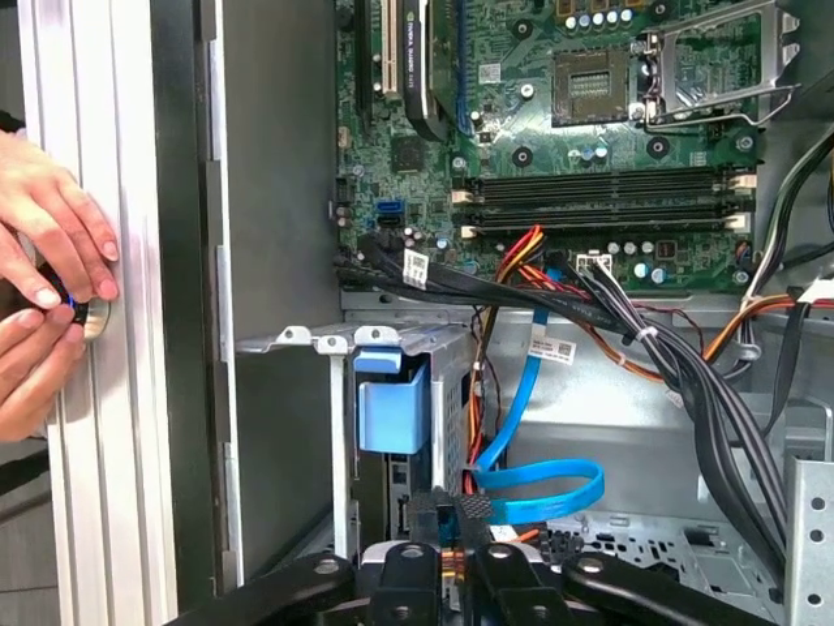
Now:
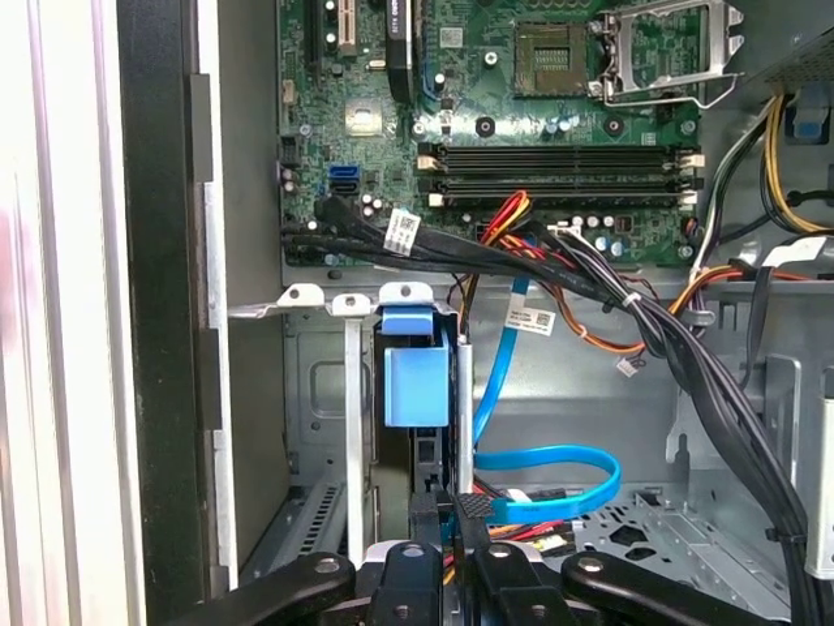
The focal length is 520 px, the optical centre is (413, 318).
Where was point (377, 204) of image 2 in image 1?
[417, 235]
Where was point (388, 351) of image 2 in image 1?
[363, 385]
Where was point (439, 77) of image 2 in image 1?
[474, 114]
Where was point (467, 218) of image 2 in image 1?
[500, 247]
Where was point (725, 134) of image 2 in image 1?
[796, 147]
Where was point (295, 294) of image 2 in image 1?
[289, 334]
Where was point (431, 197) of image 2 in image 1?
[463, 229]
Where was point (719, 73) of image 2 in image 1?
[772, 86]
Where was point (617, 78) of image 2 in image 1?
[659, 99]
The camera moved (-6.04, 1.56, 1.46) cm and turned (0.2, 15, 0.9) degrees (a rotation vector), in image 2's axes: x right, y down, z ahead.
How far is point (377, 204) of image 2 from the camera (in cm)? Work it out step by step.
Same point in image 1: (417, 235)
Lens distortion: small
With the camera's turn undone = (417, 235) rotated by (-0.2, -15, -0.9) degrees = (277, 235)
Disparity in x = 277 - 377 = -100 px
Pixels from centre = 277 - 413 = -136 px
Depth = (focal length · move right - pixels from centre · move ahead) / disparity = (520 · (-6.04) - (-136) · 1.46) / (-100) = (-3140.8 - (-198.56)) / (-100) = -2942.24 / (-100) = 29.4 cm
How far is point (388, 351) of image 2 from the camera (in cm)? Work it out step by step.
Same point in image 1: (363, 385)
Lens distortion: small
With the camera's turn undone = (363, 385) rotated by (-0.2, -15, -0.9) degrees = (220, 393)
Disparity in x = 220 - 388 = -168 px
Pixels from centre = 220 - 413 = -193 px
Depth = (focal length · move right - pixels from centre · move ahead) / disparity = (520 · (-6.04) - (-193) · 1.46) / (-168) = (-3140.8 - (-281.78)) / (-168) = -2859.02 / (-168) = 17.0 cm
